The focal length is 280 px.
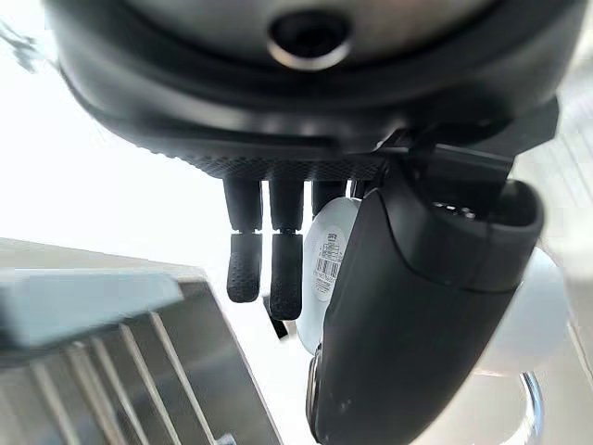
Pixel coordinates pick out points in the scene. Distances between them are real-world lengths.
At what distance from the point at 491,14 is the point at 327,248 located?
0.316 ft

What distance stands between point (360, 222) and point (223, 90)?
43mm

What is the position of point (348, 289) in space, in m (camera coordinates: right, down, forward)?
(0.010, 0.015, 0.075)

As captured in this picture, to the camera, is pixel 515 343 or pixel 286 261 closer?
pixel 515 343

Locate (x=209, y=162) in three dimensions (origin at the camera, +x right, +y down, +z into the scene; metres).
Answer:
(-0.028, -0.020, 0.078)

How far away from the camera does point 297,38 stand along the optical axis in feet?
0.140

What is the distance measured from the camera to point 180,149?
0.205 ft

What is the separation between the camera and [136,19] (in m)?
0.042

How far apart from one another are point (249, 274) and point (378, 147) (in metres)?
0.106

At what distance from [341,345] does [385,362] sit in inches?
0.49

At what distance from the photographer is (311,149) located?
0.061 m

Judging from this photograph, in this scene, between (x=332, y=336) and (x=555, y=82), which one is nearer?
(x=555, y=82)

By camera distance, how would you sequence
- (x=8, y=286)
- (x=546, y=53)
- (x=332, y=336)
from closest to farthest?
1. (x=546, y=53)
2. (x=332, y=336)
3. (x=8, y=286)

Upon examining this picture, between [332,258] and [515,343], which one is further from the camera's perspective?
[332,258]

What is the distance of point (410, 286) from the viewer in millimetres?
64

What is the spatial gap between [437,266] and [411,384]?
3.7cm

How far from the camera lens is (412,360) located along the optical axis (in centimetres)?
7.2

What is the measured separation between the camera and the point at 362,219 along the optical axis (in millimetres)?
71

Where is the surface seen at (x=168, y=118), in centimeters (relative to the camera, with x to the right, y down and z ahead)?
(-2.7, -2.2, 5.3)

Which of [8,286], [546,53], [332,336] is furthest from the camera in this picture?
[8,286]

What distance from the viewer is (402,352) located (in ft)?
0.235

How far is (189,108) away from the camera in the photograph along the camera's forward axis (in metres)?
0.050
